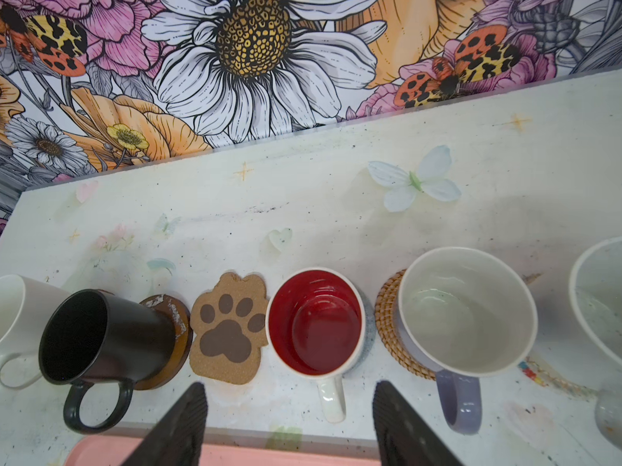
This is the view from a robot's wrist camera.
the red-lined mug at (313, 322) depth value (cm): 29
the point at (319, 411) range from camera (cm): 26
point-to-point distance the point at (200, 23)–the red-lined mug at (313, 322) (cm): 36
